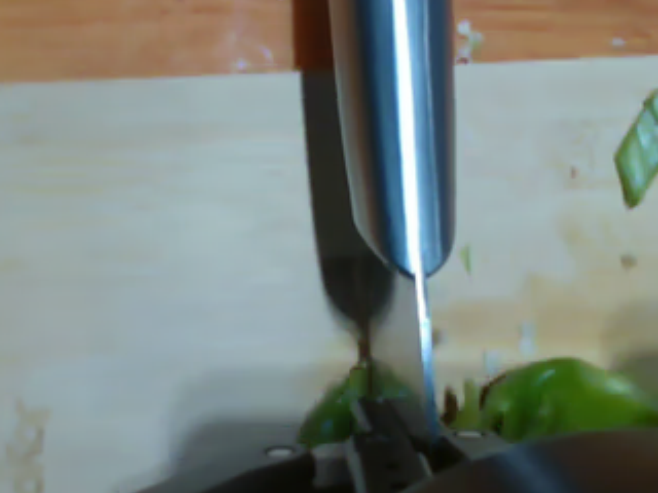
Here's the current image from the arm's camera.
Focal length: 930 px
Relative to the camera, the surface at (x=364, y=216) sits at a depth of 17.8 centimeters.
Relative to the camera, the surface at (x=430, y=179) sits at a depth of 17.5 centimeters.
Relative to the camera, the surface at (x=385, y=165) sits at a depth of 17.4 centimeters.
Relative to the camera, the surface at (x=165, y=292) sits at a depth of 24.5 centimeters.
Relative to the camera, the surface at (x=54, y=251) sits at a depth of 24.3 centimeters.
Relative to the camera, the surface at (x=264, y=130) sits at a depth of 25.0 centimeters.
